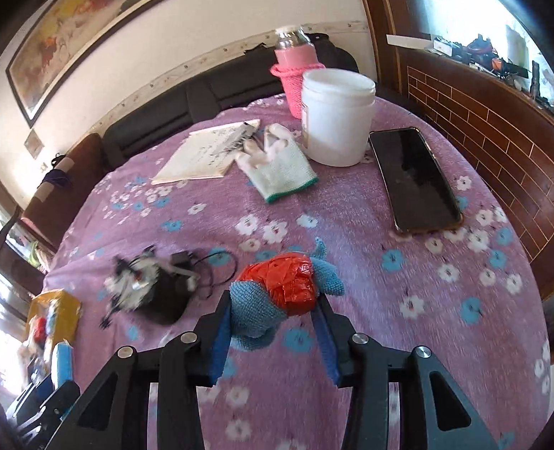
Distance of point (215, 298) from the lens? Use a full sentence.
The range from the camera to point (215, 298) is 19.1 centimetres.
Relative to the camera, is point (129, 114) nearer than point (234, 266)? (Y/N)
N.
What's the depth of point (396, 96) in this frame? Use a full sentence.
The z-distance from the camera to point (396, 96) is 88.4 centimetres.
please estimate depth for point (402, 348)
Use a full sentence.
Point (402, 348) lies at roughly 12.2 centimetres from the camera.
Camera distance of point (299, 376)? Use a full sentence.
The z-distance from the camera to point (299, 376) is 13.0 centimetres.
